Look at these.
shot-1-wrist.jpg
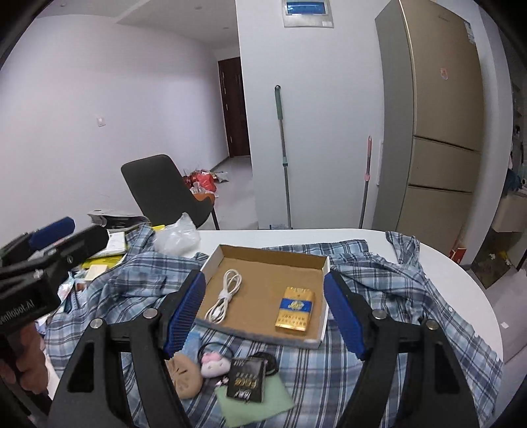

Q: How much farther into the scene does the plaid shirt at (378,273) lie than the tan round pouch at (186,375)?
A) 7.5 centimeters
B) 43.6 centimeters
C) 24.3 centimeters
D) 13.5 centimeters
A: D
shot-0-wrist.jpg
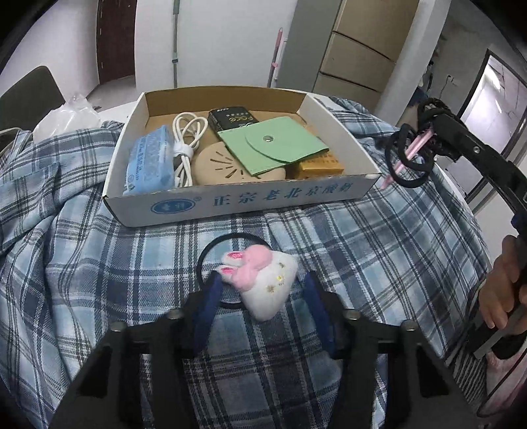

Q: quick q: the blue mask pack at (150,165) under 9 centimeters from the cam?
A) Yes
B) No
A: B
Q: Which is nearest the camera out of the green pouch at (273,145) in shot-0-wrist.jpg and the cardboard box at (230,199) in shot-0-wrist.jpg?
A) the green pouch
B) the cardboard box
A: B
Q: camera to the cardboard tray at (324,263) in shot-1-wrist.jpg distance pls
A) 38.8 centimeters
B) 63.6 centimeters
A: A
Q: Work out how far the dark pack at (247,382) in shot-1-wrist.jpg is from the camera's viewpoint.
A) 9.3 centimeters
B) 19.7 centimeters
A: B
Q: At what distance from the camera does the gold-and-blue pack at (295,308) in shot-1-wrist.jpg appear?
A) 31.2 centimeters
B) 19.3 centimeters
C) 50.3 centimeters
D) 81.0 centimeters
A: A
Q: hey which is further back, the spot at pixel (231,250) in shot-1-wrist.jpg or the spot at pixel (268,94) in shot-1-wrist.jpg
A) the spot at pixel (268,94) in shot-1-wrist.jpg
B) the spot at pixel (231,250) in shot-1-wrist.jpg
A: A
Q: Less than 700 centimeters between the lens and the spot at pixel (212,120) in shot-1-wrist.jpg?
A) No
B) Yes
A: B
